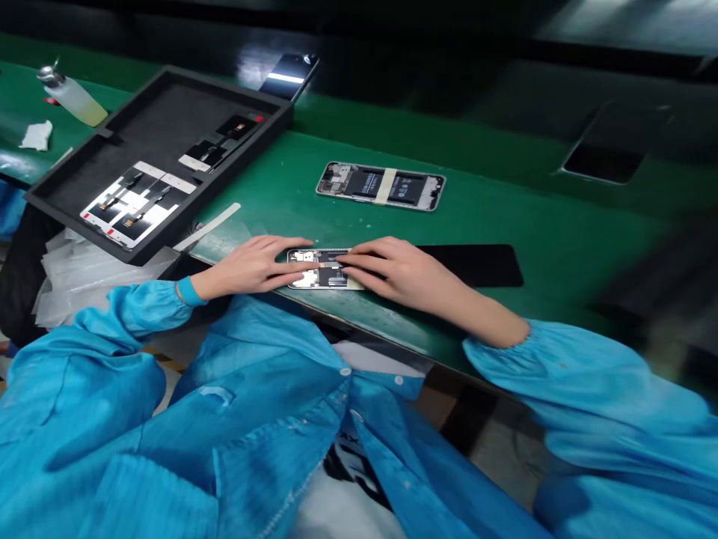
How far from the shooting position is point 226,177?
34.1cm

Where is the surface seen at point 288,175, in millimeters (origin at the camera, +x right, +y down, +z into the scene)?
(-106, -206, 370)

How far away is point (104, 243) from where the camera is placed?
236 mm

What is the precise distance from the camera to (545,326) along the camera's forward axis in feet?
1.097

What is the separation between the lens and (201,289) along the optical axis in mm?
255

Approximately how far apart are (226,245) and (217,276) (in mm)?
83

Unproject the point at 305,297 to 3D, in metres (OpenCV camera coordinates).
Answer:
(-0.071, 0.054, 0.336)

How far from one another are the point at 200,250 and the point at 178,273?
0.245 feet

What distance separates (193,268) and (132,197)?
18.7 cm

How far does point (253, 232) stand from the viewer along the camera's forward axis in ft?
1.095

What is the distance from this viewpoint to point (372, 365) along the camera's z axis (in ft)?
1.747

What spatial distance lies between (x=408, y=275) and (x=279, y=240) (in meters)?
0.155

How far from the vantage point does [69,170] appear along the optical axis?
24.5 cm

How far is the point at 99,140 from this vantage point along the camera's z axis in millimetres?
263

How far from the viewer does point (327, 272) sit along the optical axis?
0.341m

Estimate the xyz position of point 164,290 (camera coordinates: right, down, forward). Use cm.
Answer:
(-24.2, 4.0, 23.8)

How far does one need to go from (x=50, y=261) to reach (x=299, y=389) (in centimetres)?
67.0
